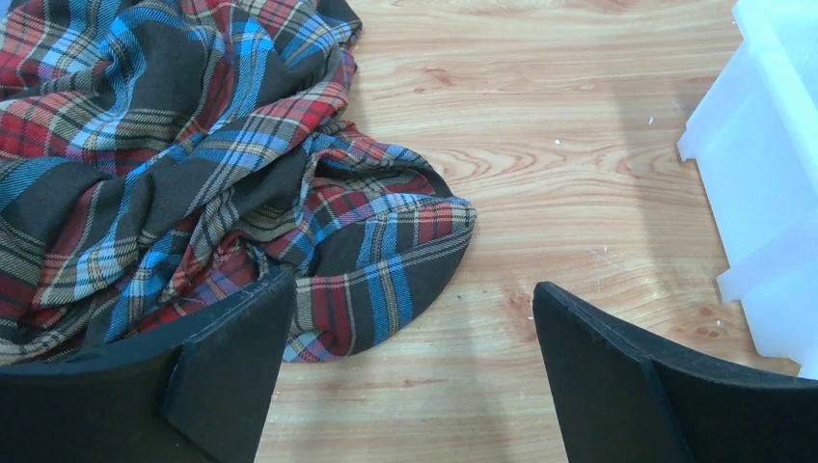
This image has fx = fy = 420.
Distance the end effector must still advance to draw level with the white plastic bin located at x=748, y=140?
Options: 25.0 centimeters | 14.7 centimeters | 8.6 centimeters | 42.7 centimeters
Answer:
8.6 centimeters
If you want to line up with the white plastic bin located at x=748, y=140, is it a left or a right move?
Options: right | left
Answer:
right
